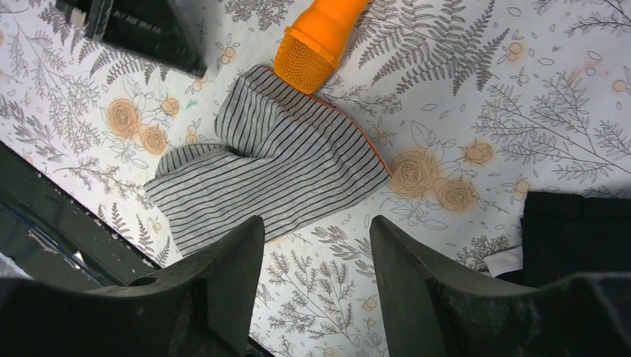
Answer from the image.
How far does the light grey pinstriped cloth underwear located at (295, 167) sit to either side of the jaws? 1.7 centimeters left, more or less.
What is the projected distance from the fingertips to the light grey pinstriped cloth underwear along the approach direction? Around 8.4 centimeters to go.
